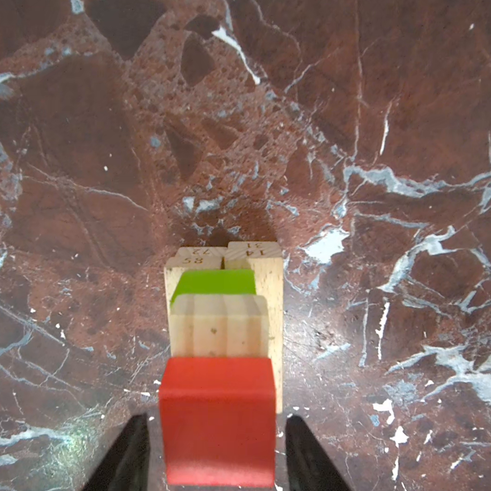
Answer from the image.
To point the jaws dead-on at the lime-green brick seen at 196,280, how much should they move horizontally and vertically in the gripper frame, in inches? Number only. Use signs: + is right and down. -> (-0.3, -1.1)
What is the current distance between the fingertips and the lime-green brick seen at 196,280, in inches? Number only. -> 2.0
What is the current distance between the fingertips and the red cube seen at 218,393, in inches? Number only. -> 0.9
